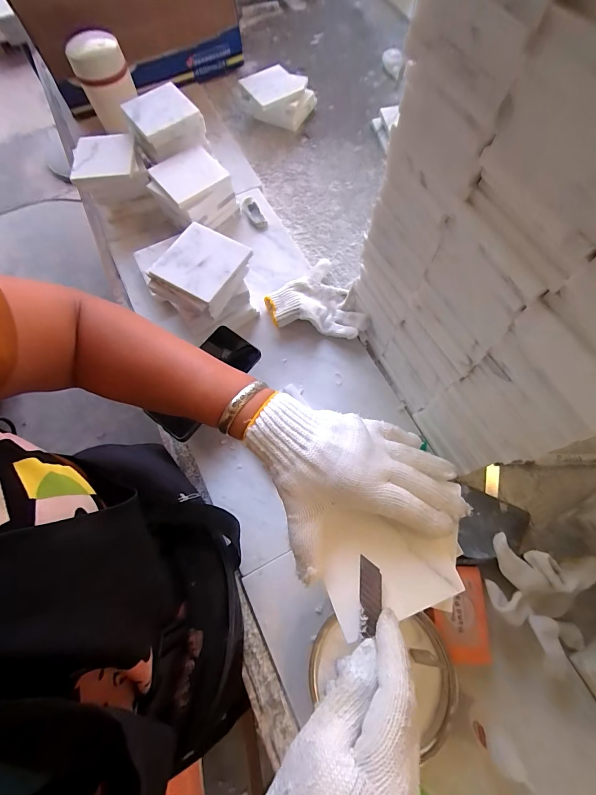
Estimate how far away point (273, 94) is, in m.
0.694
